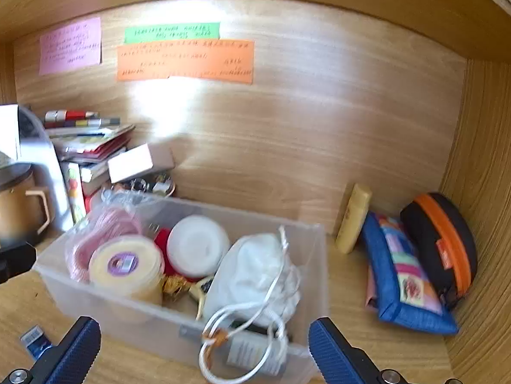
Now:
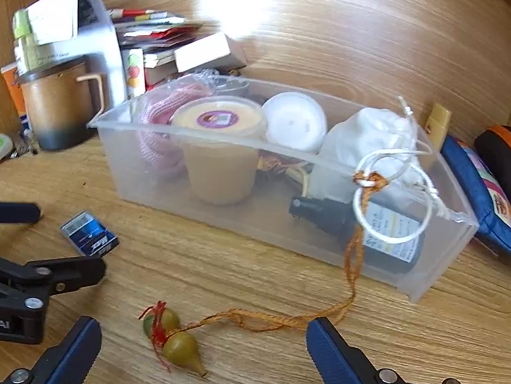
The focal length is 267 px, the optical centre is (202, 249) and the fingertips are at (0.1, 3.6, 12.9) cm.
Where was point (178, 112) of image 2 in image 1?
[95, 255]
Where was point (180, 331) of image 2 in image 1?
out of view
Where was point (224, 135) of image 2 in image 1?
[125, 284]
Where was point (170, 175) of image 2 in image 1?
[99, 297]
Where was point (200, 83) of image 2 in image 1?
[121, 208]
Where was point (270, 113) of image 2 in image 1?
[177, 239]
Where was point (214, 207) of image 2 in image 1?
[129, 326]
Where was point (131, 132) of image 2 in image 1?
[59, 280]
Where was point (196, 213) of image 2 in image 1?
[116, 332]
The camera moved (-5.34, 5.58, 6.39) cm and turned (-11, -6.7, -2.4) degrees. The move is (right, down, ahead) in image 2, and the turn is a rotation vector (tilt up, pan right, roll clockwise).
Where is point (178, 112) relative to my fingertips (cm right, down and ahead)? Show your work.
In image 1: (95, 255)
Lens distortion: too large to triangulate
Depth by eye: about 17.8 cm
Right of the camera: about -1.8 cm
Down from the camera: about -10.1 cm
Offset = (right, down, depth) - fingertips = (-1.8, -10.1, 17.8) - (0.1, 3.6, 12.9) = (-1.9, -13.7, 4.9) cm
Would closing now pinch that exact spot? no
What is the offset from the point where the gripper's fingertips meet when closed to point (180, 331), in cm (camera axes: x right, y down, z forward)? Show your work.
In image 1: out of view, so can't triangulate
Depth by eye: about 12.6 cm
Right of the camera = (x - centre x) * depth / focal length = (180 - 202) * 12.6 / 267 = -1.0 cm
Down from the camera = (y - centre y) * depth / focal length = (331 - 249) * 12.6 / 267 = 3.9 cm
Offset = (right, down, depth) - fingertips = (-1.0, 3.9, 12.6) - (0.1, 3.6, 12.9) = (-1.1, 0.3, -0.3) cm
Would closing now pinch that exact spot? yes
